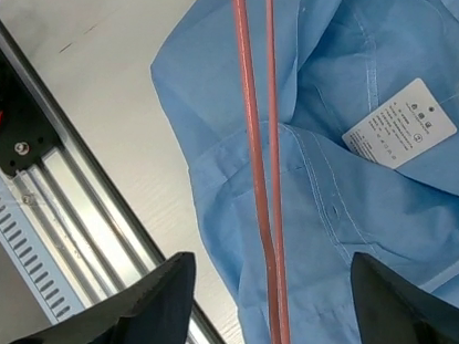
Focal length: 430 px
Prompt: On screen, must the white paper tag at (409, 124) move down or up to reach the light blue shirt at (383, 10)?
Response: up

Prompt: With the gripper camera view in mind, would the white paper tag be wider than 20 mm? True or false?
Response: true

